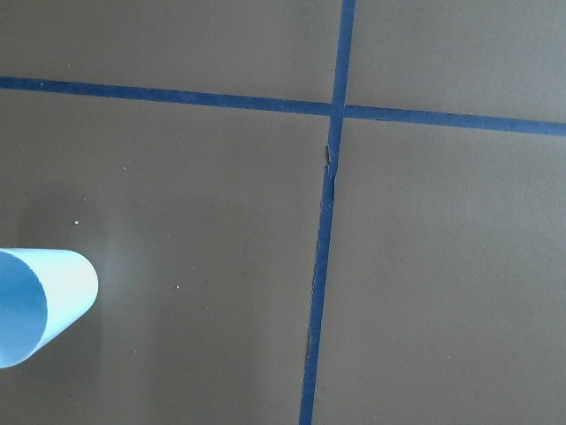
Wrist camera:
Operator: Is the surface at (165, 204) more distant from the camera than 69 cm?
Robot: No
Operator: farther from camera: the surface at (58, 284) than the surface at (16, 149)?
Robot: No
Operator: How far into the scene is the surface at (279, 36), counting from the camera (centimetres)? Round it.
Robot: Roughly 33 cm.
